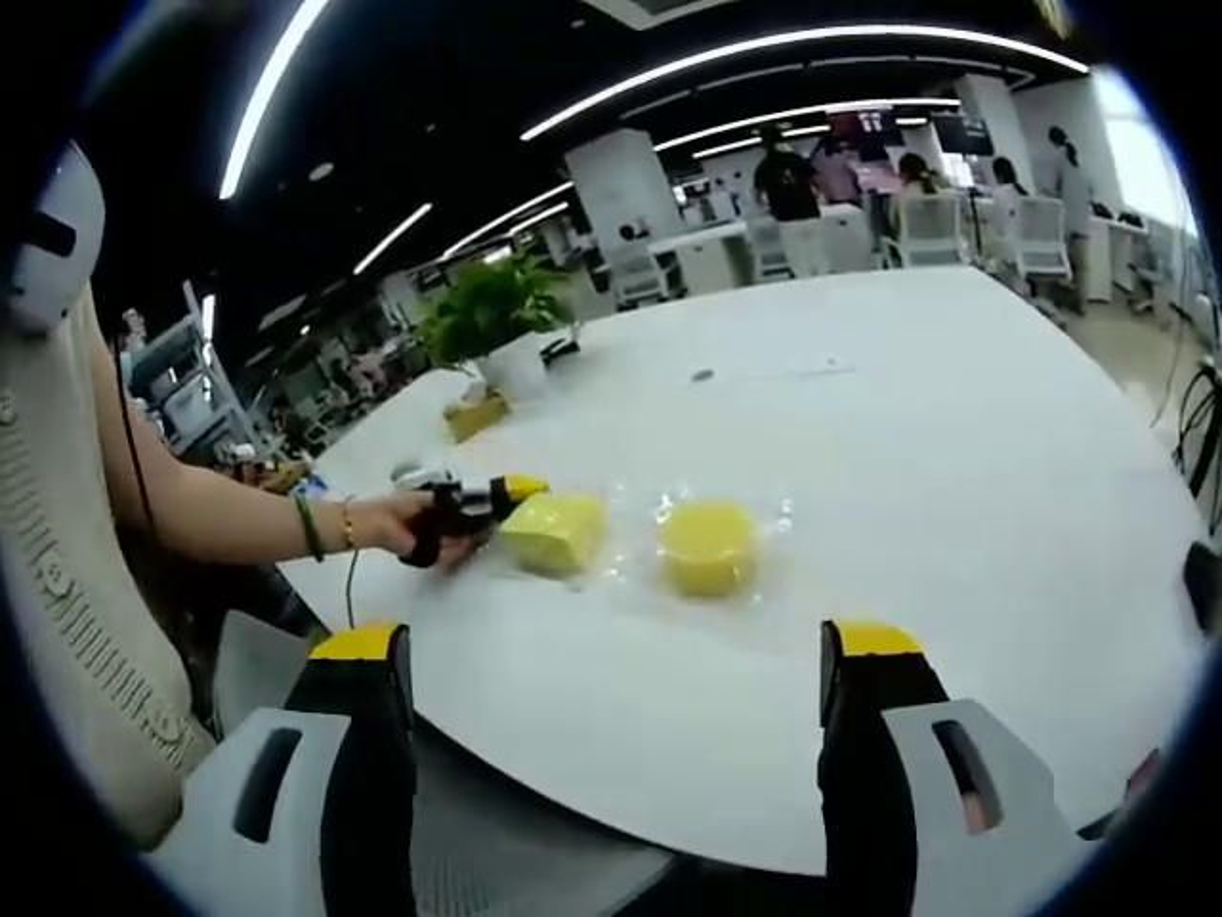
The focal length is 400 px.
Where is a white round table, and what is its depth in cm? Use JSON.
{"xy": [919, 476], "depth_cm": 29.9}
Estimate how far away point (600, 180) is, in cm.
452.3
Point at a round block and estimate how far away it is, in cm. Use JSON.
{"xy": [705, 547], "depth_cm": 29.7}
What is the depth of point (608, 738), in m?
0.224
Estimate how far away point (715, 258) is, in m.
2.899
